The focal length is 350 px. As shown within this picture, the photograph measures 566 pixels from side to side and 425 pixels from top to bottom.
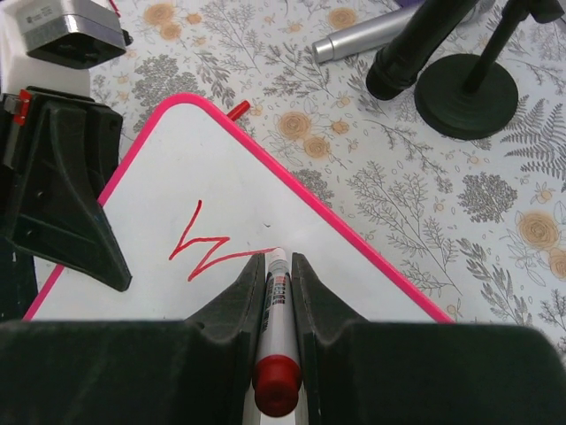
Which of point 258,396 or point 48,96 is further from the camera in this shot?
point 48,96

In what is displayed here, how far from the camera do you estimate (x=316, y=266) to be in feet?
0.65

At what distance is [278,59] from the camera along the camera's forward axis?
457 mm

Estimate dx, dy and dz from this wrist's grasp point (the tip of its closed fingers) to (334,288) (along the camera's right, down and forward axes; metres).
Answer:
(0.031, 0.022, 0.048)

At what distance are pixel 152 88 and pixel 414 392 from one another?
0.50 m

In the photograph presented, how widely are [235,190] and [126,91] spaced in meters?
0.35

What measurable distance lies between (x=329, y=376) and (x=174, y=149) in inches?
7.31

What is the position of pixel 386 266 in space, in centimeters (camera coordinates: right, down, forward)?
(5.6, 2.8, 19.1)

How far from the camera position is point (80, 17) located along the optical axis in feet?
0.61

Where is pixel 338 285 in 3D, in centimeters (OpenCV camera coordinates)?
(3.1, 3.9, 19.7)

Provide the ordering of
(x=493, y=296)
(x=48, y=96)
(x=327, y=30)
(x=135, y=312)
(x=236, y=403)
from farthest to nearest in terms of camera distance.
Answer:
1. (x=327, y=30)
2. (x=493, y=296)
3. (x=135, y=312)
4. (x=48, y=96)
5. (x=236, y=403)

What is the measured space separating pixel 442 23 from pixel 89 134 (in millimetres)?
295

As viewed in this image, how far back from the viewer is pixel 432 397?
1.20 inches

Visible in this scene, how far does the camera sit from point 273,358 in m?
0.08

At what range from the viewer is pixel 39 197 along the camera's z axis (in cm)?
22.2

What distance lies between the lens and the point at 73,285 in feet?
0.81

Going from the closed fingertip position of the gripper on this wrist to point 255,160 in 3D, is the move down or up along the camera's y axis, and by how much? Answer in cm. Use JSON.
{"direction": "up", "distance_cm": 5.1}

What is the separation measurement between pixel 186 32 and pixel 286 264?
457mm

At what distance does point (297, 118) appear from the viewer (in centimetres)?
42.5

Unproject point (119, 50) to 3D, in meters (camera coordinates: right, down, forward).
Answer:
(-0.102, -0.103, 0.215)

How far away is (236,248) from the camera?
0.690ft

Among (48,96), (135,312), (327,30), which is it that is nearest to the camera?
(48,96)

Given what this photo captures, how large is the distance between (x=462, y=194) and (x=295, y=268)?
31.6 centimetres

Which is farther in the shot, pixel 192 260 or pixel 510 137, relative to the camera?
pixel 510 137

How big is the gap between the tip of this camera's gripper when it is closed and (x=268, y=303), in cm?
4.2

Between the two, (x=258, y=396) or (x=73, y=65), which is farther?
(x=73, y=65)

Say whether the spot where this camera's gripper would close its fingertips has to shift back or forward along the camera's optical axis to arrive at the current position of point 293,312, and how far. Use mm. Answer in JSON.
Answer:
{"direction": "back", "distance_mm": 46}
